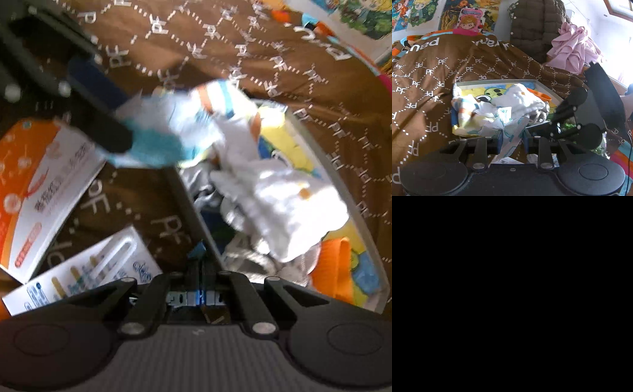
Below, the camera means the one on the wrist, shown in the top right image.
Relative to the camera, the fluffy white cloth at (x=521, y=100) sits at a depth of 0.251 m.
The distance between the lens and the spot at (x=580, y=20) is 1.280 m.
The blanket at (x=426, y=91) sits 0.285 m from the camera.
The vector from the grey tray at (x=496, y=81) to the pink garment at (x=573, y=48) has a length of 0.462 m.
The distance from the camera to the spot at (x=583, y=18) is 1.505 m.
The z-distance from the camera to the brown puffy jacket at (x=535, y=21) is 0.705 m.
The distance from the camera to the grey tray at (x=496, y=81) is 0.446 m.
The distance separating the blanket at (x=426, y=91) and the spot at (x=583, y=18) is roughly 2.569 m.
